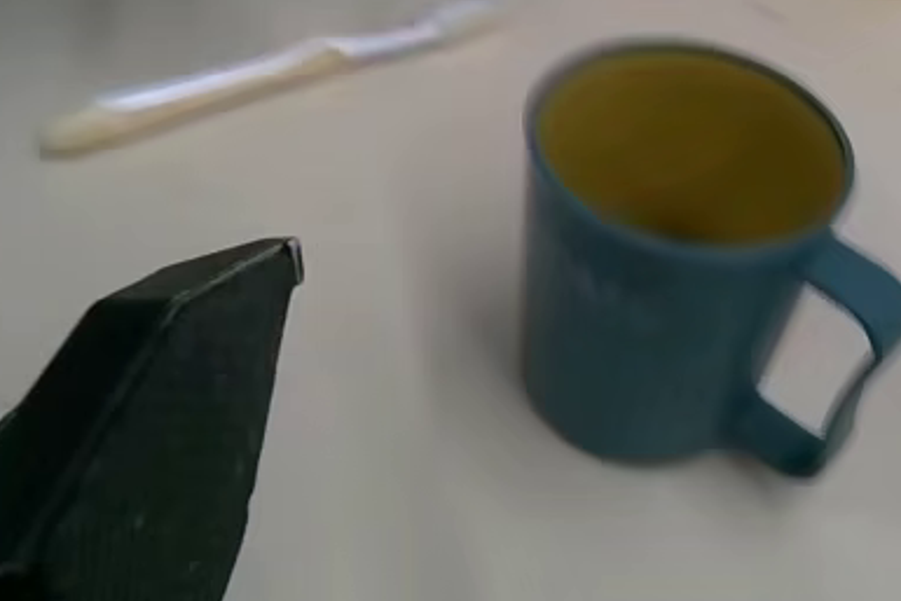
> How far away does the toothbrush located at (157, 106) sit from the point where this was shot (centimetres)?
The camera is 31.2 cm from the toothbrush located at (157, 106).
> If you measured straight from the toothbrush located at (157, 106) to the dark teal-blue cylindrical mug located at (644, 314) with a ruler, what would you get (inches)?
~8.0 in
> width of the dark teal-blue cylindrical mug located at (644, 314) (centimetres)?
Close to 7.7 cm.
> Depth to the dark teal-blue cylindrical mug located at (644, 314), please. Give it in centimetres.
19.8 cm.
